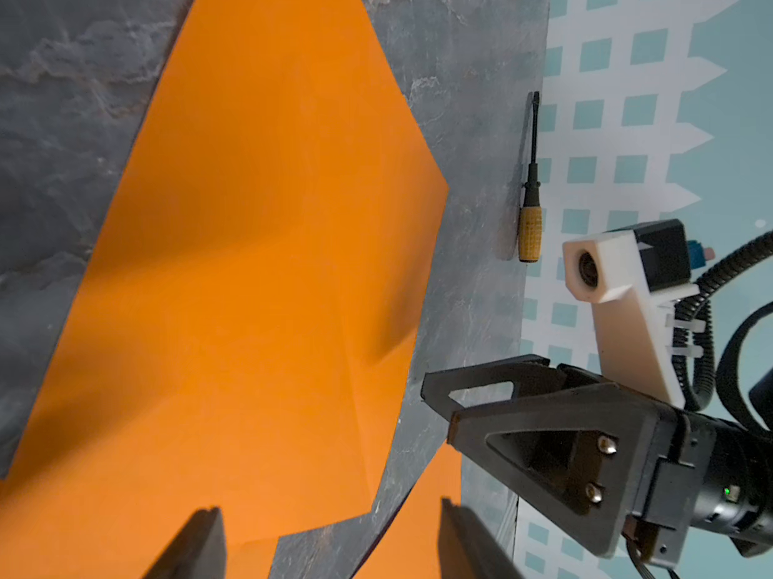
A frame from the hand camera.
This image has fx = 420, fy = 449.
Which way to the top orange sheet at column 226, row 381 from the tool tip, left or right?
left

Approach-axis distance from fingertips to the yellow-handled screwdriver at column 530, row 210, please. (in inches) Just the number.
14.5

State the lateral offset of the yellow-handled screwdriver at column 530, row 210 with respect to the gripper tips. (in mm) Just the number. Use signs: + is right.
+213

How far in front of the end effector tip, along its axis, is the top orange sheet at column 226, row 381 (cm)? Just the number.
4.8

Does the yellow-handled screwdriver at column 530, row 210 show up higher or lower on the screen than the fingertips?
higher

